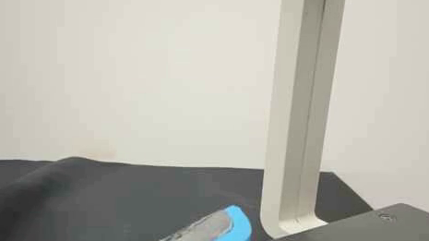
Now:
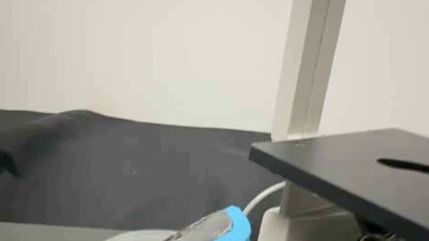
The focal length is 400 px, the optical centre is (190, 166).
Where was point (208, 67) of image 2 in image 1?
[202, 106]
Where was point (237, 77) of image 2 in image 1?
[233, 114]
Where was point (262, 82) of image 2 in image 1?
[259, 118]
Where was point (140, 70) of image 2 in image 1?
[133, 113]
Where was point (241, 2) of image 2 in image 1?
[232, 39]
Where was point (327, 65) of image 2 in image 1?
[318, 141]
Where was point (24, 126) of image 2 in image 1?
[9, 186]
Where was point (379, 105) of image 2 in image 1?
[383, 136]
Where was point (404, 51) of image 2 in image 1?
[405, 80]
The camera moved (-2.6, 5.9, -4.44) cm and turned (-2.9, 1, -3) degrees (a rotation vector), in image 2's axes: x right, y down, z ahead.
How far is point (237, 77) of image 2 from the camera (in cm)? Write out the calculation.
In image 1: (233, 114)
Lens distortion: small
Without the rotation = (233, 114) rotated by (2.9, -1, 3) degrees = (229, 96)
Parallax in y = 96 − 77 = 19 px
Pixels from centre = 96 − 166 = -70 px
Depth = (focal length × move down − pixels from centre × move ahead) / parallax = (400 × 5.9 − (-70) × (-4.44)) / 19 = (2360 − 310.8) / 19 = 2049.2 / 19 = 107.9 cm
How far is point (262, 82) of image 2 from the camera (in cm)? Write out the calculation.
In image 1: (259, 118)
Lens distortion: small
Without the rotation = (259, 118) rotated by (2.9, -1, 3) degrees = (255, 101)
Parallax in y = 101 − 82 = 19 px
Pixels from centre = 101 − 166 = -65 px
Depth = (focal length × move down − pixels from centre × move ahead) / parallax = (400 × 5.9 − (-65) × (-4.44)) / 19 = (2360 − 288.6) / 19 = 2071.4 / 19 = 109.0 cm
